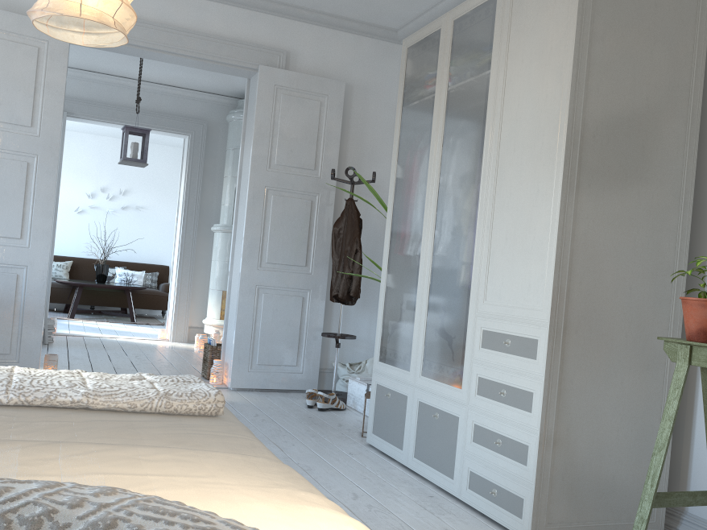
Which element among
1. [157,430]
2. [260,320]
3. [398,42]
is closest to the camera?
[157,430]

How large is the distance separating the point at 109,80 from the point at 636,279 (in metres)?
6.49

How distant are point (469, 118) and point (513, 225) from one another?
3103 mm

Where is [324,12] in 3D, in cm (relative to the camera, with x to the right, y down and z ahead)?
(-21, -186, 529)

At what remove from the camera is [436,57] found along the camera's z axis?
21.1 ft

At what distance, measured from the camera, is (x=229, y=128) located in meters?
7.88

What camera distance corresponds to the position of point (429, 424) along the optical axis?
3214 mm

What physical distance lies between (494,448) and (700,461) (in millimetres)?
794

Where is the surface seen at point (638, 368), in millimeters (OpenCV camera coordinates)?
(1062, 385, 2667)

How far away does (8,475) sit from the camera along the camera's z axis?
822 mm

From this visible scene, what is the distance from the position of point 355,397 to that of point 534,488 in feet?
7.88

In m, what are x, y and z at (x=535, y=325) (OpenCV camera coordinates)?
(0.65, 0.22, 2.58)

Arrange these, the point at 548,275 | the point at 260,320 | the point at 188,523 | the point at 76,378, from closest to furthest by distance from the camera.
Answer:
the point at 188,523 → the point at 76,378 → the point at 548,275 → the point at 260,320

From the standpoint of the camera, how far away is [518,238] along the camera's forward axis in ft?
8.96

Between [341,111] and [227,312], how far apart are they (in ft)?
5.73

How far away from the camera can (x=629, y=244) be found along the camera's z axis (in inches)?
104

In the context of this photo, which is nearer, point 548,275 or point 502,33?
point 548,275

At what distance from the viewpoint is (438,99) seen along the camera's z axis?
3.42 m

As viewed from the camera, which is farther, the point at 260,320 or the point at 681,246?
the point at 260,320

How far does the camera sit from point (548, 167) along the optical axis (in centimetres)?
260

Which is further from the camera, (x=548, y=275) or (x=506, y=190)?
(x=506, y=190)

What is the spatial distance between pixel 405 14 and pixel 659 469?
3908 mm

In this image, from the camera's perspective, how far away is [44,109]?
4586mm
